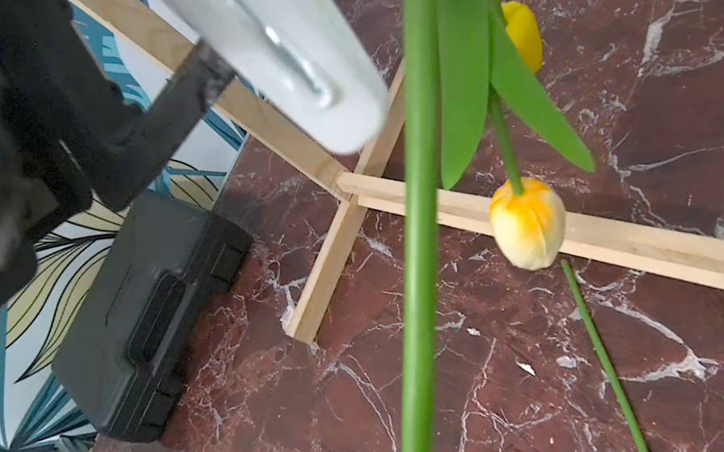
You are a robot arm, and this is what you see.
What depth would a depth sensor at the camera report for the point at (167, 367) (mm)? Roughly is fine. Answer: 575 mm
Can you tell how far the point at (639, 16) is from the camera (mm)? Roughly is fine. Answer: 416 mm
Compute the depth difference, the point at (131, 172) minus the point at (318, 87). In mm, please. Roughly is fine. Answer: 22 mm
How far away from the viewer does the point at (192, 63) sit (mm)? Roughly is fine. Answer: 128 mm
